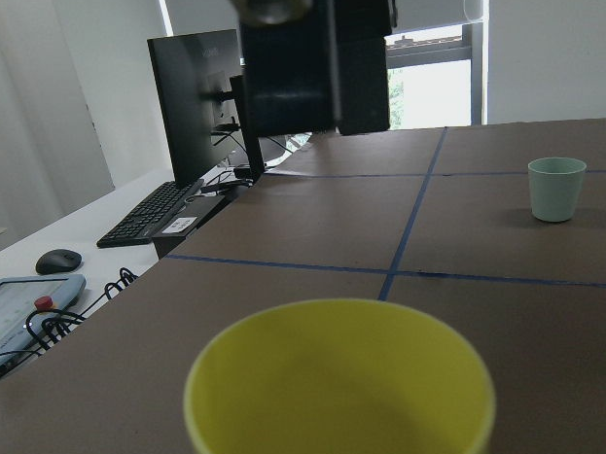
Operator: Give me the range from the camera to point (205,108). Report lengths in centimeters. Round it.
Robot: Around 111 cm.
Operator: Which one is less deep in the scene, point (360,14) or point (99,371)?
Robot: Should be point (360,14).
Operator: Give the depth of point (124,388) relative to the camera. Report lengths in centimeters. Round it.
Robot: The camera is 50 cm from point (124,388).
